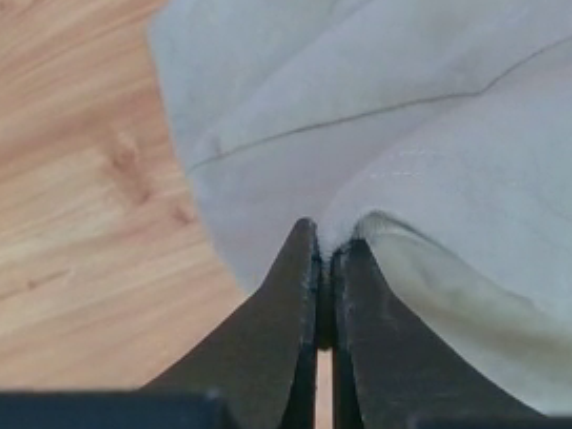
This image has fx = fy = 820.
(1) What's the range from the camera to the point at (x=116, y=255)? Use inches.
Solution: 14.7 inches
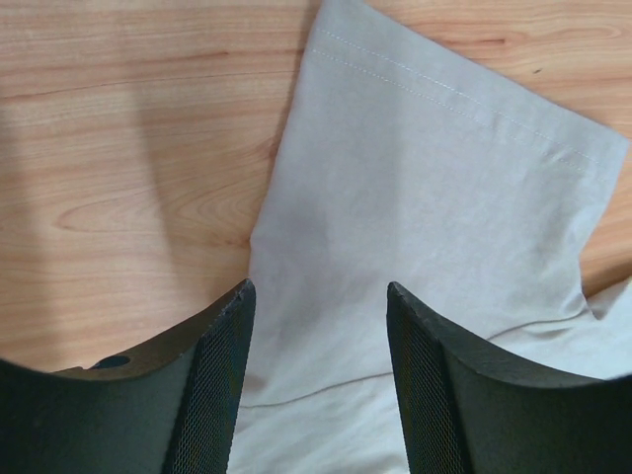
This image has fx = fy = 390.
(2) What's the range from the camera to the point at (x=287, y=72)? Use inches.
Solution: 6.1 inches
